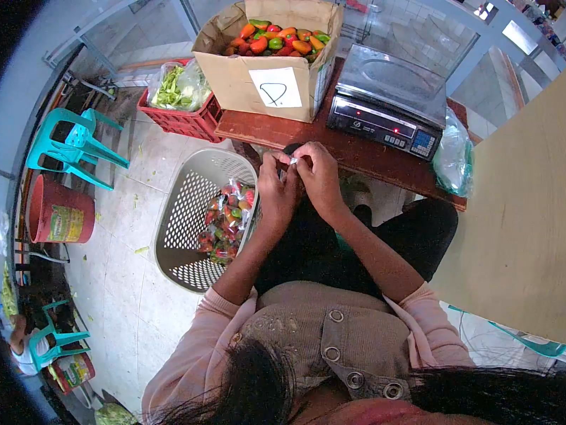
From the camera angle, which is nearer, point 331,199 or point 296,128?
point 331,199

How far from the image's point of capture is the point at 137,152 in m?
1.23

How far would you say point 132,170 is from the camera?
120.2cm

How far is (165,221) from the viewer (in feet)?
2.22

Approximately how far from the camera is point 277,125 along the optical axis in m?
0.63

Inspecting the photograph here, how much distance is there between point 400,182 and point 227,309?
0.56 meters

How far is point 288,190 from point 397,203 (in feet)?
2.62

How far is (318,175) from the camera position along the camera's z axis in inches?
13.44

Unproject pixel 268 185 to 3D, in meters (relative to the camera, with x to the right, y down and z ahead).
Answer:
(-0.023, -0.043, 0.352)

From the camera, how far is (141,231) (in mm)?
1111

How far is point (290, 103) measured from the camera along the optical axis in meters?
0.52

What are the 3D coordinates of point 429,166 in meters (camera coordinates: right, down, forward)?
(0.444, -0.139, 0.543)

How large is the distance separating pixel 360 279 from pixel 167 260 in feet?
2.07

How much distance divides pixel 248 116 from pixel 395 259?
0.59m

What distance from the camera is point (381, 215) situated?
921 millimetres

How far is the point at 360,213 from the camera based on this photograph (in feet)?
3.10

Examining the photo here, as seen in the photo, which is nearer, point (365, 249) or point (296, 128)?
point (365, 249)

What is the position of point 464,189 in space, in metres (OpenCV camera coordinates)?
(0.582, -0.073, 0.521)

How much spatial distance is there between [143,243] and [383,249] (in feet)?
4.17

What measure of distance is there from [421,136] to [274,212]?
48.6 cm
